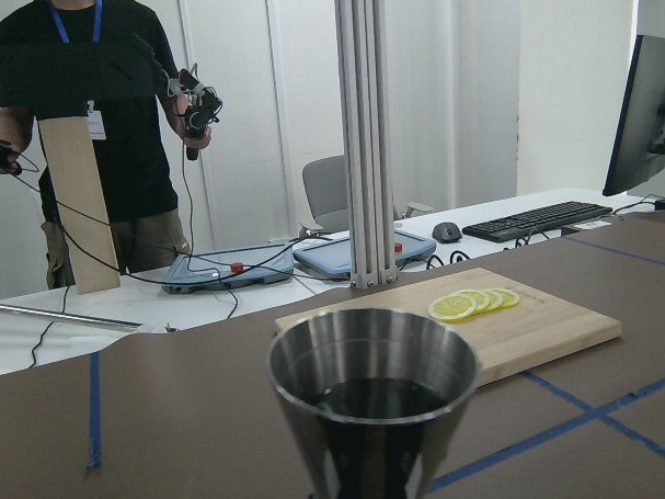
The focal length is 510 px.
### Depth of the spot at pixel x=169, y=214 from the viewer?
around 152.1 centimetres

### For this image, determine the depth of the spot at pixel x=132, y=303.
around 108.9 centimetres

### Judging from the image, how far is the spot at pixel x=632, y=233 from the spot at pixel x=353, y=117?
around 58.3 centimetres

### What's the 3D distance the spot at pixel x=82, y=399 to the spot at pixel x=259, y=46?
around 231.5 centimetres

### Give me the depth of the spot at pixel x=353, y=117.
around 69.7 centimetres

